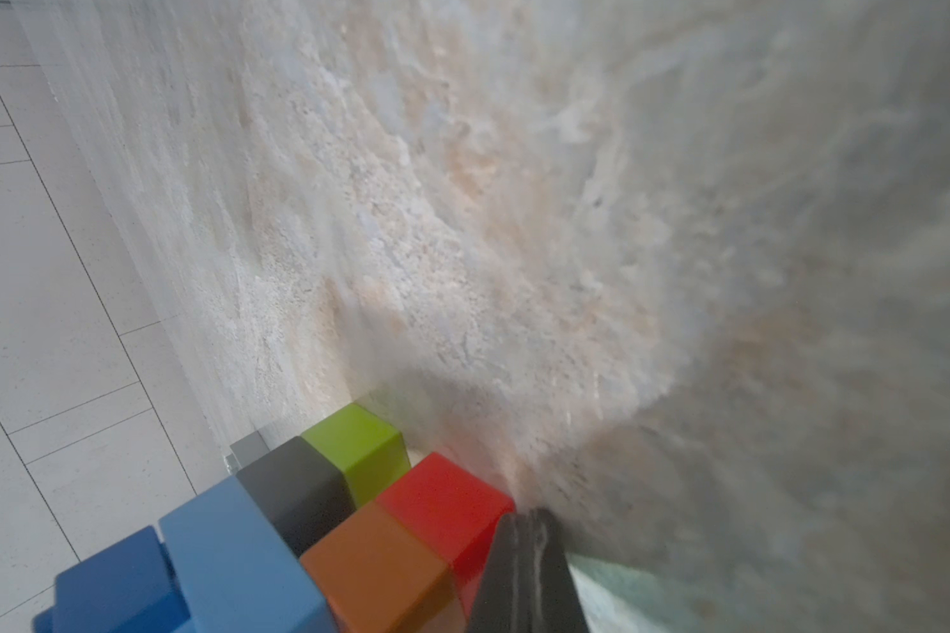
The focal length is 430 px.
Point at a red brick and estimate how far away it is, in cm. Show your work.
Position in the image: (445, 499)
Endpoints: (422, 542), (483, 482)
Size in pixels = √((483 − 422)² + (542 − 482)²) = 86 px
True size ≈ 1.9 cm
Distance = focal length × true size ÷ size in pixels = 430 × 1.9 ÷ 86 = 9.5 cm
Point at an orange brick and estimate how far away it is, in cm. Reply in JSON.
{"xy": [378, 569], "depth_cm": 8.7}
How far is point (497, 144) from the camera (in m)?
0.068
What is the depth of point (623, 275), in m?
0.061
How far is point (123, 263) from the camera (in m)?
0.588
